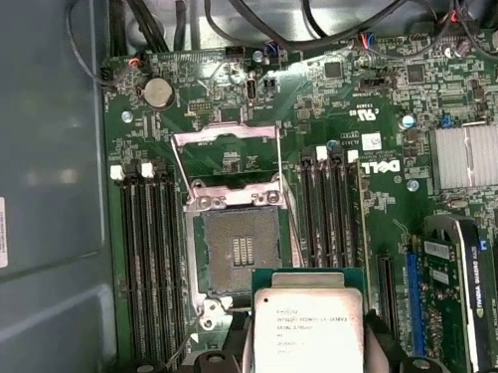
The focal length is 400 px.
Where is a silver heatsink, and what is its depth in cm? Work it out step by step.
Pixel: (467, 155)
Edges: (465, 124), (470, 187)
Size in pixels = sqrt((470 - 465)^2 + (187 - 124)^2) = 63 px
Real size ≈ 4.3 cm
Depth = focal length * real size / size in pixels = 400 * 4.3 / 63 = 27.3 cm
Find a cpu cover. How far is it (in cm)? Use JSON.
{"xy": [225, 149], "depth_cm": 27.4}
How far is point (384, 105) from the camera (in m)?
0.276
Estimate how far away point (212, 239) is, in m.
0.268
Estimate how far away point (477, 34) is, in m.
0.275
